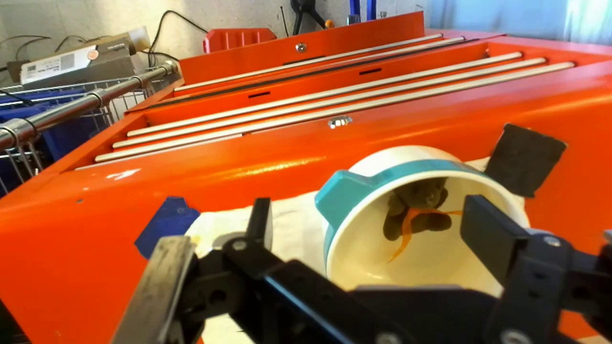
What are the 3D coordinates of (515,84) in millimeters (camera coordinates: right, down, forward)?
(178, -75, 297)

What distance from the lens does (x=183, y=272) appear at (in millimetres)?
99

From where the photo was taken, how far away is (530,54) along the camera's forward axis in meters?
0.434

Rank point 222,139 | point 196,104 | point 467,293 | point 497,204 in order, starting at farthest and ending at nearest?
point 196,104 → point 222,139 → point 497,204 → point 467,293

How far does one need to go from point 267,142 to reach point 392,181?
0.128 metres

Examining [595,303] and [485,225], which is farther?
[485,225]

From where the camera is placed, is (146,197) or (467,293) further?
(146,197)

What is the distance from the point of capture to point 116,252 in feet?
0.891

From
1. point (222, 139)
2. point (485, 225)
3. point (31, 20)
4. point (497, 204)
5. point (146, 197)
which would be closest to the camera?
point (485, 225)

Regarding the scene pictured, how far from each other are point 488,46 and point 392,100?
0.991ft

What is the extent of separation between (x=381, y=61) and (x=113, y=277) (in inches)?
18.54

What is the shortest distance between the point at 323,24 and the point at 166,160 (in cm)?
95.3

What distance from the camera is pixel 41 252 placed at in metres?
0.270

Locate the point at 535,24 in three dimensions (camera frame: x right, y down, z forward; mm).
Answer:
(431, -278, 657)

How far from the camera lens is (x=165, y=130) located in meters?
0.464

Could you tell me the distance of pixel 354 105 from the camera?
0.342 m

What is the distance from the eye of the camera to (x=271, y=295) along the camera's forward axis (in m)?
0.091

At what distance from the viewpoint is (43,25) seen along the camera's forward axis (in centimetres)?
106.5

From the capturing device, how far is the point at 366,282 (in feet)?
0.907

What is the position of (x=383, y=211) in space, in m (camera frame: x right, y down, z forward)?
(0.055, 0.028, 0.247)

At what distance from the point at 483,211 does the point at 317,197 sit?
0.294 feet

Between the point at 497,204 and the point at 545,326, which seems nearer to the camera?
the point at 545,326

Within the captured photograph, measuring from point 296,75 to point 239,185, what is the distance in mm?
358
